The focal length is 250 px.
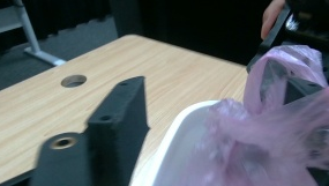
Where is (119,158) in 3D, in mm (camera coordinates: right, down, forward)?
(-14, 21, 82)

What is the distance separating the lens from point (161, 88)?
0.494 meters

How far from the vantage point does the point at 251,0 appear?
0.919m

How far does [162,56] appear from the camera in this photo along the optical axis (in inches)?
23.82

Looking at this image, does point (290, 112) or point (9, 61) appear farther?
point (9, 61)

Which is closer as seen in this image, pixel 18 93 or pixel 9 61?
pixel 18 93

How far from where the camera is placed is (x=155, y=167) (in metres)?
0.152

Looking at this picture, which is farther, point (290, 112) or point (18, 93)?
point (18, 93)

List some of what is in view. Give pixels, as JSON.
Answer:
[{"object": "lifted bag", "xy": [273, 144]}]

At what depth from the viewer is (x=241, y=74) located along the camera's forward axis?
52.5 cm

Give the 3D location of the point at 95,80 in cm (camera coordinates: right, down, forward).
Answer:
(-13.8, -2.6, 52.7)

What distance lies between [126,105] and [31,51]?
223.3cm

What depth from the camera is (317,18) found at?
13.9 centimetres

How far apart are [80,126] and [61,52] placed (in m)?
1.815

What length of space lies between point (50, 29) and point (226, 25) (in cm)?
179.5

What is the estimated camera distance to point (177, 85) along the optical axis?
50.0cm

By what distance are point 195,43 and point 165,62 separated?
70.1cm

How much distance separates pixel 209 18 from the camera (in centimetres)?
111.1
